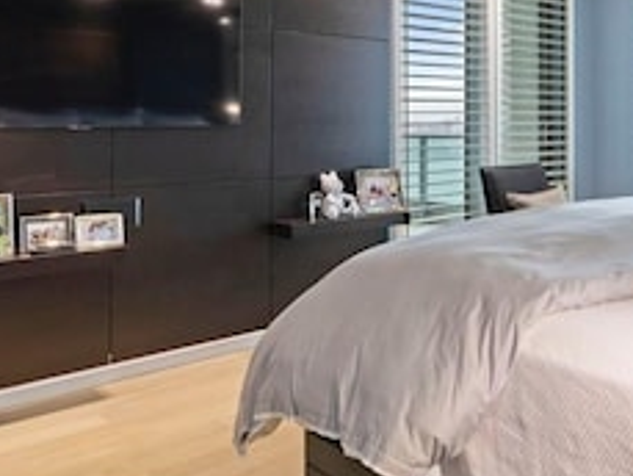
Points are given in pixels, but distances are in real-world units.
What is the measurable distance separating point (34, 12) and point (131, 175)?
852 millimetres

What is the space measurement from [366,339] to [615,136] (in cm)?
443

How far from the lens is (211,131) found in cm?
412

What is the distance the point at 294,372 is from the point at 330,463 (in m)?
0.35

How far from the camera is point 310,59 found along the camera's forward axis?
4.38 meters

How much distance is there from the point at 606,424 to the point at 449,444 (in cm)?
41

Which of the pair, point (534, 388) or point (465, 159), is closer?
point (534, 388)

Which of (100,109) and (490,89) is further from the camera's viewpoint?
(490,89)

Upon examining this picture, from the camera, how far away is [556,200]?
450 cm

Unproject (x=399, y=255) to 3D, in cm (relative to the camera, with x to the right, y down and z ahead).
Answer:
(25, 4, 231)

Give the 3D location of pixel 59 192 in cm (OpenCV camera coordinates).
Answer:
(-110, -23, 375)

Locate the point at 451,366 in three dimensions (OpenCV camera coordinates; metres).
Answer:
(0.33, 0.29, 1.89)

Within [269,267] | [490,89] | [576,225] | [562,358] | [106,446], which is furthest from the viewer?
[490,89]

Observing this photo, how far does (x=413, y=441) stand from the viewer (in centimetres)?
190

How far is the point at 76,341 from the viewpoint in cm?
391

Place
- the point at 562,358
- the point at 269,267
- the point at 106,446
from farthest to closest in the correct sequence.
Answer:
1. the point at 269,267
2. the point at 106,446
3. the point at 562,358

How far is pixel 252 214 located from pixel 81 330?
98 cm

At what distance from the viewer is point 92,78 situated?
3695mm

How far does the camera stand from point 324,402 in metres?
2.20

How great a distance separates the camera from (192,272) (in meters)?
4.18

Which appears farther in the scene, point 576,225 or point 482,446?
point 576,225

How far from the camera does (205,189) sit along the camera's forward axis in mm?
4156

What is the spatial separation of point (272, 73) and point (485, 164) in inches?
71.0
